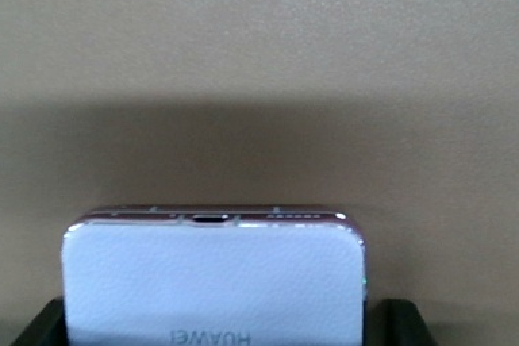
- the pale lavender-white phone at (215, 319) lateral offset: 0.2 cm left
